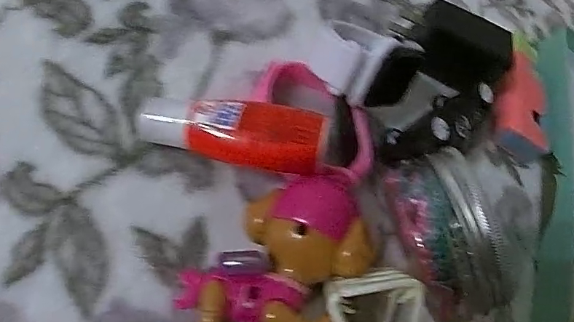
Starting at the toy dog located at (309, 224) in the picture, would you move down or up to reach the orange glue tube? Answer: Up
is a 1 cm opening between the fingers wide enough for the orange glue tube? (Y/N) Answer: N
